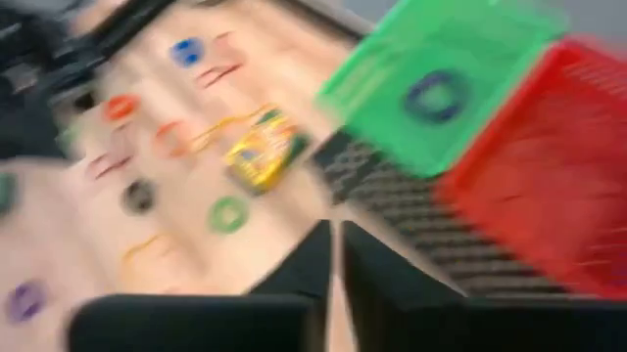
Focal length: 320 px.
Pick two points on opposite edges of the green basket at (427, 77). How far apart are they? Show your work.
Real size ≈ 11.6 cm
Edges: (385, 17), (496, 109)
Size in the image = √((496 − 385)² + (109 − 17)²) = 144 px
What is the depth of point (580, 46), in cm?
22.1
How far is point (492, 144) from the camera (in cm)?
25.0
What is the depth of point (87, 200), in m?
0.51
